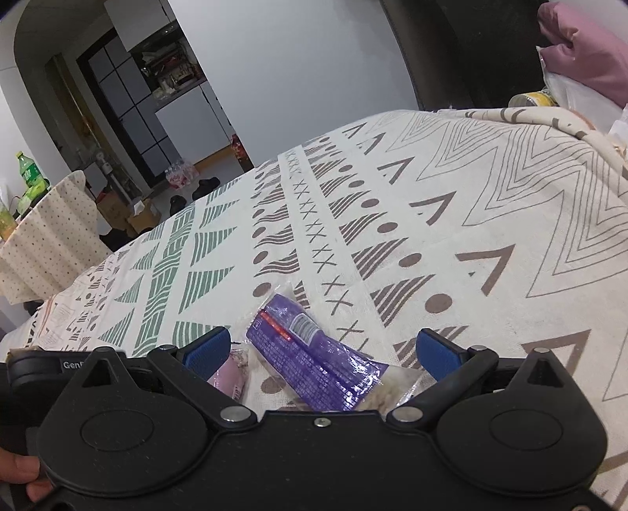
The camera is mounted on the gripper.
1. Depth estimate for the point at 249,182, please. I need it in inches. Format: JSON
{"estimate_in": 18.2}
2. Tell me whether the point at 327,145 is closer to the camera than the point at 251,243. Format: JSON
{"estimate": false}
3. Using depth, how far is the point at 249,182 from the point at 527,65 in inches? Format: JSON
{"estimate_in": 20.9}
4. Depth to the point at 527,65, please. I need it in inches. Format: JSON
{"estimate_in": 12.7}
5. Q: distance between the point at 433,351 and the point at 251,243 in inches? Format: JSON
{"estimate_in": 9.8}
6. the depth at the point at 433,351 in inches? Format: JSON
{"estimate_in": 4.2}
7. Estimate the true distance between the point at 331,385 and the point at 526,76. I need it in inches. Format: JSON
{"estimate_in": 21.1}
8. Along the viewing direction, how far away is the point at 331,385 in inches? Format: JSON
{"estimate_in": 5.7}
